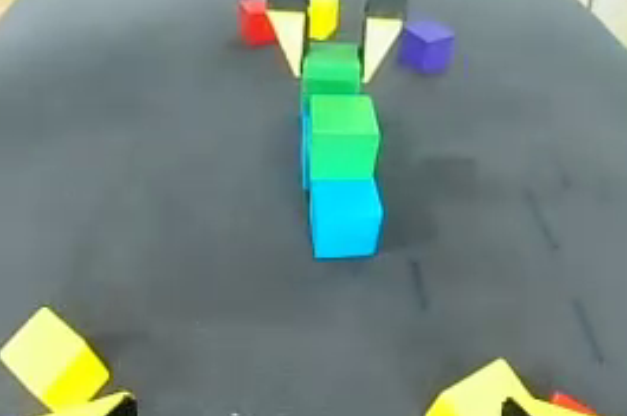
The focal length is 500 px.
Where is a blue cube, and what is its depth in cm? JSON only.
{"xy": [346, 206], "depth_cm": 22.8}
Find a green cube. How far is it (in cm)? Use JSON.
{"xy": [346, 126], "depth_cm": 22.0}
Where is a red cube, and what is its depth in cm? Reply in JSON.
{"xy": [251, 24], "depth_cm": 36.6}
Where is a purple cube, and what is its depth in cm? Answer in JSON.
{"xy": [424, 41], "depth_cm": 34.4}
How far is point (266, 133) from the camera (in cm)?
30.7
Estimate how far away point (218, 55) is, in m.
0.37
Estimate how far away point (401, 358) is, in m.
0.21
